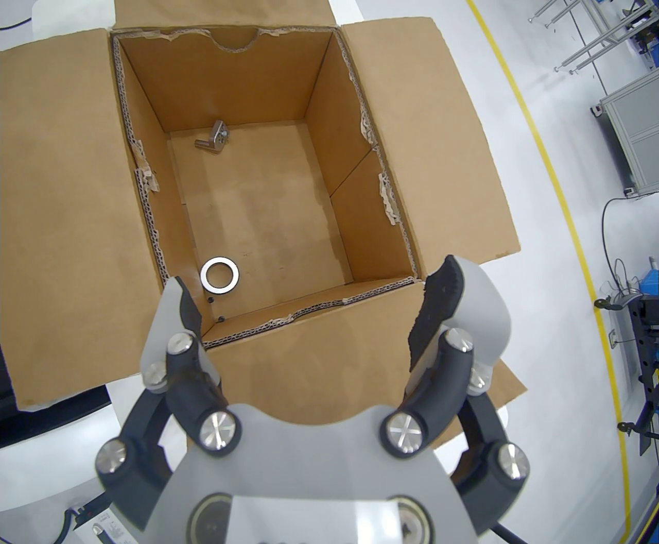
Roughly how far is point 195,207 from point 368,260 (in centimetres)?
25.3

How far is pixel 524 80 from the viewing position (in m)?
1.721

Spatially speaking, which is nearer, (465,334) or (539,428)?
(465,334)

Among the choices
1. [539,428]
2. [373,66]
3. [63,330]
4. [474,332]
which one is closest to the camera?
[474,332]

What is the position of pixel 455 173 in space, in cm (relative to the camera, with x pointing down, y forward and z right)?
(-9.7, 25.9, 14.5)

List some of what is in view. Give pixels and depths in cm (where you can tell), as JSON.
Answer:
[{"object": "metal ring", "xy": [219, 274]}, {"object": "small metal bracket", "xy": [213, 138], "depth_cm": 34.1}, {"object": "box", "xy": [437, 170], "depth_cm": 25.8}]

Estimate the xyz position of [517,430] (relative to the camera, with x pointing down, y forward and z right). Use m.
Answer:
(0.883, 1.207, 1.038)

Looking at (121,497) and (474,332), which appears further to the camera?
(474,332)

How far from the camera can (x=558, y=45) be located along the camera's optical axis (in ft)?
6.609

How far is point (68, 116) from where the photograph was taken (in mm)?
182

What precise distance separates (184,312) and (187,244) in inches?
9.39

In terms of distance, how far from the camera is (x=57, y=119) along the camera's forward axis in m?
0.179

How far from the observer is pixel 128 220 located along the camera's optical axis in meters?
0.187

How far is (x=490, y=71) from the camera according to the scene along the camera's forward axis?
1.603m

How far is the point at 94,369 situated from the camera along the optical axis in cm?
17.2

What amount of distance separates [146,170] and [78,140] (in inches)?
2.04

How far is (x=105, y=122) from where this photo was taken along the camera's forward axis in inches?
7.43

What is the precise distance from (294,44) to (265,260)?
0.269 meters
